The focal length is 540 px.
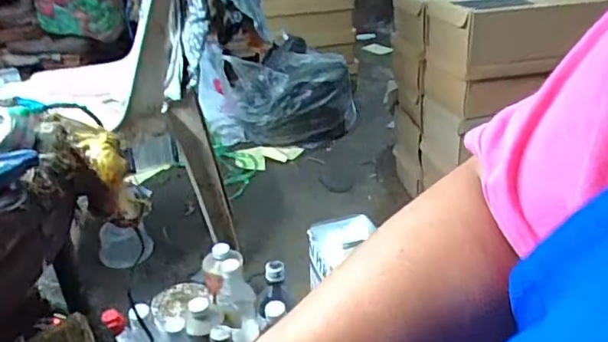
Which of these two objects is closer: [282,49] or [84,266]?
[84,266]

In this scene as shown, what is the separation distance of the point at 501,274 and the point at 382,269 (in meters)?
0.059

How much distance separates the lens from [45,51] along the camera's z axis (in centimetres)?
163.7

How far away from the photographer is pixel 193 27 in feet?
3.056

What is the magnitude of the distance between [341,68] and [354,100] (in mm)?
135

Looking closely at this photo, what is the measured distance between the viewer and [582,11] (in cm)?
106.5

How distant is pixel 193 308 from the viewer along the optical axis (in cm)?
85.2

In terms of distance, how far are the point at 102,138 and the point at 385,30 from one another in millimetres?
2491

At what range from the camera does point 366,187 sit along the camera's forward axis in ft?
4.750

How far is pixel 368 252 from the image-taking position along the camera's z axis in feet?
0.929

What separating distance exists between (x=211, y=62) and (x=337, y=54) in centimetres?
40.7

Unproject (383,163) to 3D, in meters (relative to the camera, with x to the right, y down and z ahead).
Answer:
(0.226, -0.021, 1.540)

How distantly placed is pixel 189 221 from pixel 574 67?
3.741 feet

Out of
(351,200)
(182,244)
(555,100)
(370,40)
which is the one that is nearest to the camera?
(555,100)

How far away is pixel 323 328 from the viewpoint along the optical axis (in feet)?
0.853

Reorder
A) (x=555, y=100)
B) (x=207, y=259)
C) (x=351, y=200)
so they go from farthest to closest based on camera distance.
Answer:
(x=351, y=200)
(x=207, y=259)
(x=555, y=100)

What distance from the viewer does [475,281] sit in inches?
10.66

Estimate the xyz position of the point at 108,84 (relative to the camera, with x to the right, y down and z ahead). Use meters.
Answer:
(-0.401, -0.176, 1.106)

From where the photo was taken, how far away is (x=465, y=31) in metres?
1.005

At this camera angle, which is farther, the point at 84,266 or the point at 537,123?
the point at 84,266

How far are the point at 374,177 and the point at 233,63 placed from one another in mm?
523

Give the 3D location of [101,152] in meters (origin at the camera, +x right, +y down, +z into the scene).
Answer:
(-0.180, -0.016, 0.480)

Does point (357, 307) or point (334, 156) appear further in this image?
point (334, 156)
